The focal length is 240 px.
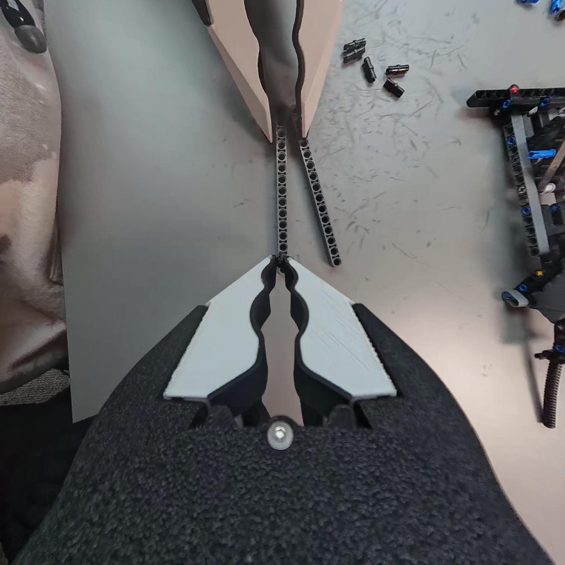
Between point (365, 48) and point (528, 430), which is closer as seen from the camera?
point (365, 48)

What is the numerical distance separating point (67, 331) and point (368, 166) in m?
0.249

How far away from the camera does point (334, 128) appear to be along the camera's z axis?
0.179m

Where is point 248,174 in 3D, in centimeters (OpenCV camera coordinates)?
(-2.5, -7.9, 17.4)

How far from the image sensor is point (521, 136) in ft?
0.590

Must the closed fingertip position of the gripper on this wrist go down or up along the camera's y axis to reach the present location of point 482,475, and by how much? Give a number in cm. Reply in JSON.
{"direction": "down", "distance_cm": 5.4}

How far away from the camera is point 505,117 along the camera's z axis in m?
0.186

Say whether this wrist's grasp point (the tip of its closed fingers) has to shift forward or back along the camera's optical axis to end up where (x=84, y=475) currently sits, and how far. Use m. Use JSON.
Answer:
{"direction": "back", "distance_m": 0.104}

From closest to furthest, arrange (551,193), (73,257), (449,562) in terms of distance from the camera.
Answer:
(449,562) < (73,257) < (551,193)

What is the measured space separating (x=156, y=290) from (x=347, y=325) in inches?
5.58

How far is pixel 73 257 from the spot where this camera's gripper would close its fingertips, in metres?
0.145

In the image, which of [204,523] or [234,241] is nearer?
[204,523]

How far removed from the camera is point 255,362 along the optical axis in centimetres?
7.2

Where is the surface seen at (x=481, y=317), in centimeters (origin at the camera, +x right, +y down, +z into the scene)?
(16.3, 2.8, 19.4)

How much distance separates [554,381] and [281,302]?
225mm

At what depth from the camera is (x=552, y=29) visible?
0.632 ft

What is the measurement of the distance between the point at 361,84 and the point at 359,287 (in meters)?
0.154

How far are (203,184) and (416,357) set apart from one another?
167 mm

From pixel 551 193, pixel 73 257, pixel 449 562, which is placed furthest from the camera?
pixel 551 193

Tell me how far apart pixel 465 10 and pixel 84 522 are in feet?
1.121

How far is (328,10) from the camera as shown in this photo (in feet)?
0.385

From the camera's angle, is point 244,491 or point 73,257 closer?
point 244,491

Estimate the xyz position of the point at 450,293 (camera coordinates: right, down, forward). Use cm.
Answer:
(13.5, 0.9, 19.1)

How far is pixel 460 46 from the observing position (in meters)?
0.186

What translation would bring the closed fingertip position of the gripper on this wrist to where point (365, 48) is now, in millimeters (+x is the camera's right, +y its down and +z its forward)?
(63, -162, 27)

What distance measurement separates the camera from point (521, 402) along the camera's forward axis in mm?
199

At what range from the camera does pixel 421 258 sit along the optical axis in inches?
7.42
